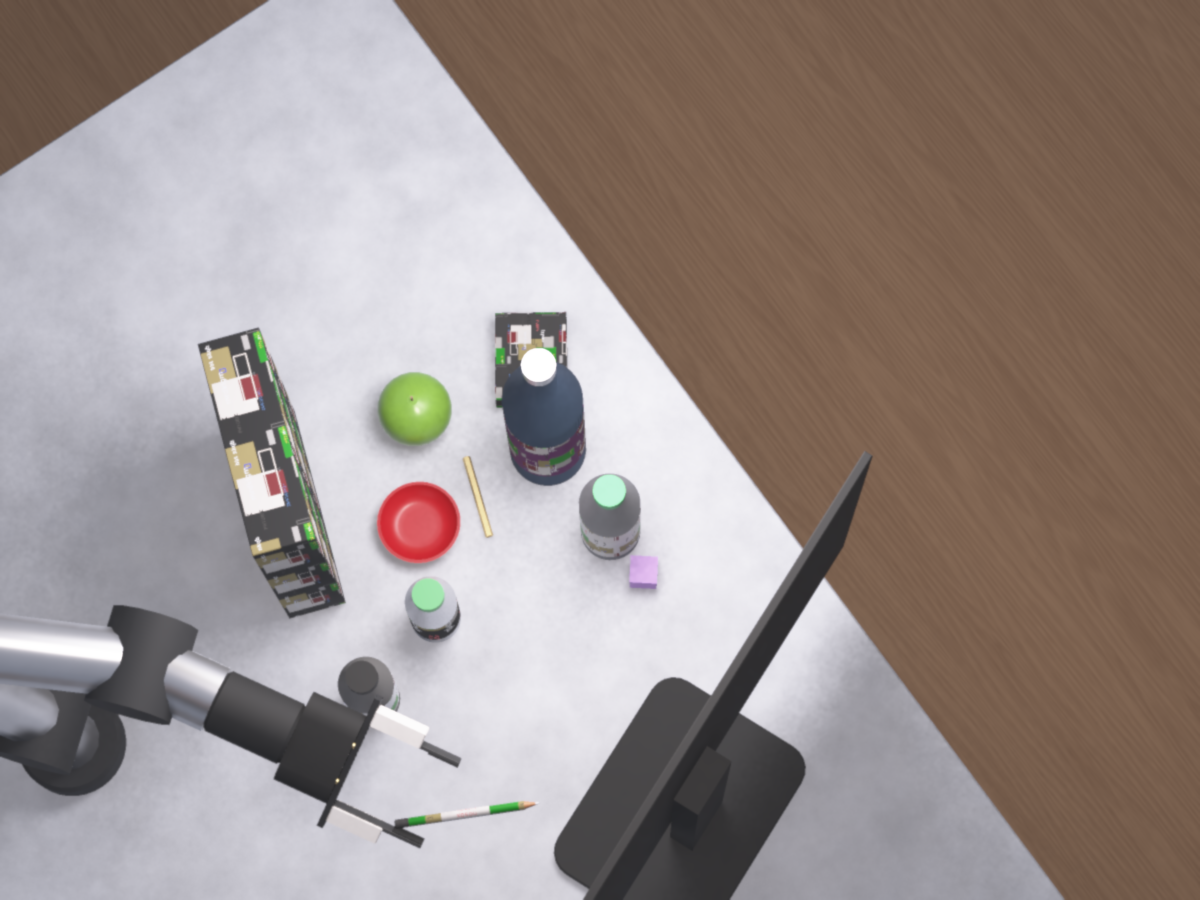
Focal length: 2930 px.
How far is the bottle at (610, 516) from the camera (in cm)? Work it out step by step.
True size ≈ 5.7 cm
Edges: (579, 516), (640, 516)
Size in pixels = 640 - 579 = 61 px
Depth = focal length · true size / size in pixels = 2930 · 5.7 / 61 = 273.8 cm
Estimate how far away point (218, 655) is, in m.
2.852
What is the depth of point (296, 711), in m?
2.475
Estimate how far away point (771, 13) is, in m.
3.870
